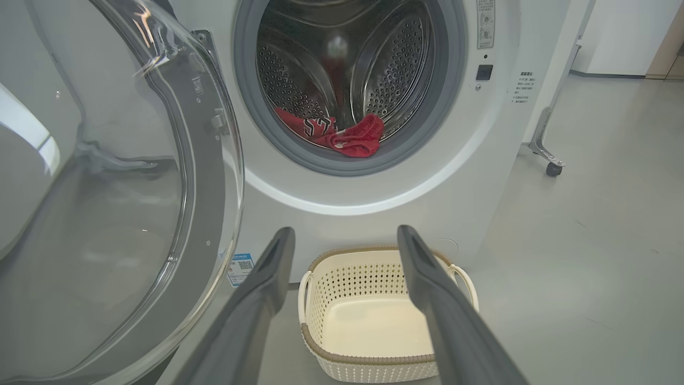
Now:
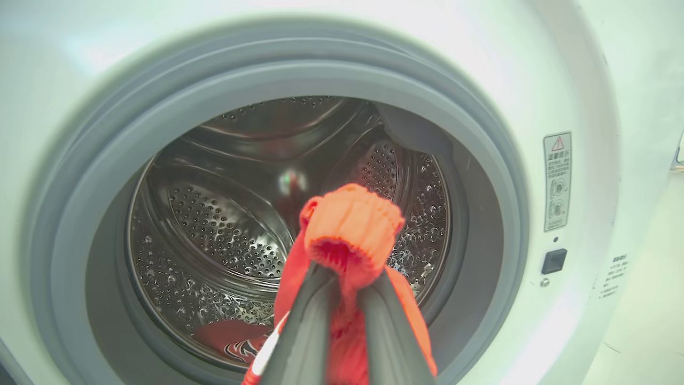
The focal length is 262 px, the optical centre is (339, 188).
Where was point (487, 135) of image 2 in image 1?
out of view
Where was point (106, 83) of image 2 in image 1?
out of view
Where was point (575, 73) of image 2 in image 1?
out of view
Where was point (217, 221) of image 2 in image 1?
[289, 79]
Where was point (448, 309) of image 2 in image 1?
[426, 107]
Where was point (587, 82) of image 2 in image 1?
out of view
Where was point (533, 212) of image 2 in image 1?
[469, 34]
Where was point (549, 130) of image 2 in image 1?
out of view
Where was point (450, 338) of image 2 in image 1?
[424, 121]
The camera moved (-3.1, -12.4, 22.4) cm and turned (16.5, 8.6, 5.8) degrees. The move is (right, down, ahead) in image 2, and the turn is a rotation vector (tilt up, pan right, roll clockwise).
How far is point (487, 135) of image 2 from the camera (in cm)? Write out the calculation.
Match in image 1: out of view, so can't triangulate
Depth by eye ≈ 13.6 cm
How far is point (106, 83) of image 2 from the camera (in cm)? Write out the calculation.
Match in image 1: out of view, so can't triangulate
Depth by eye ≈ 9.6 cm
